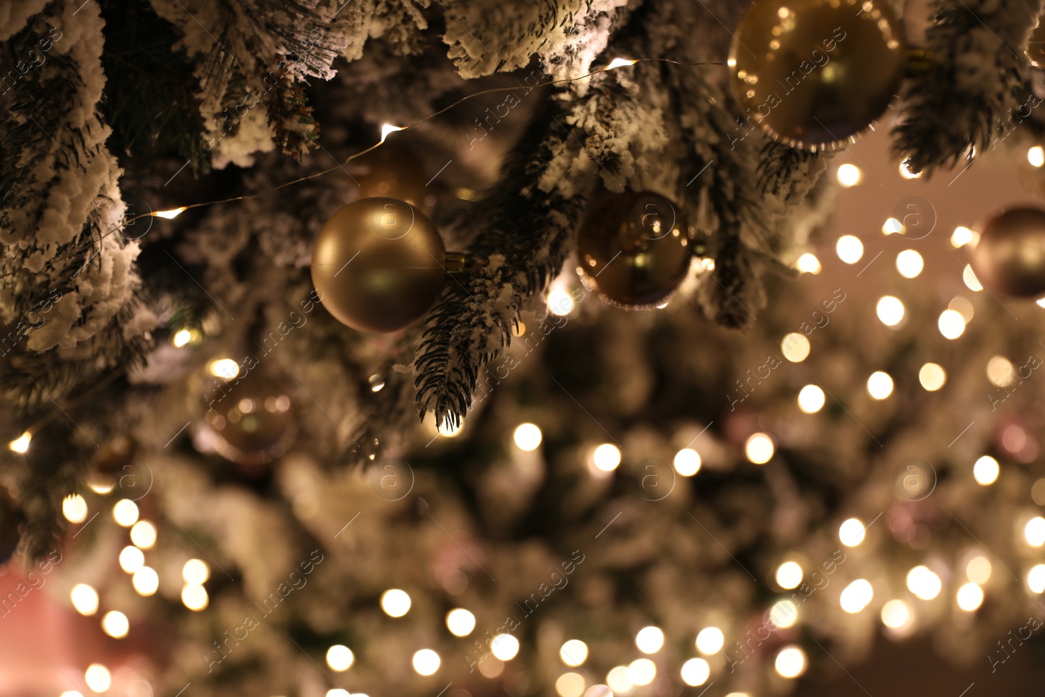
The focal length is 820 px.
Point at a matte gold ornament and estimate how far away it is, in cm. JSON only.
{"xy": [379, 264], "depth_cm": 35.5}
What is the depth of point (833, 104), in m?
0.337
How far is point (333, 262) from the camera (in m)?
0.360
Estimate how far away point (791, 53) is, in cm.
33.9
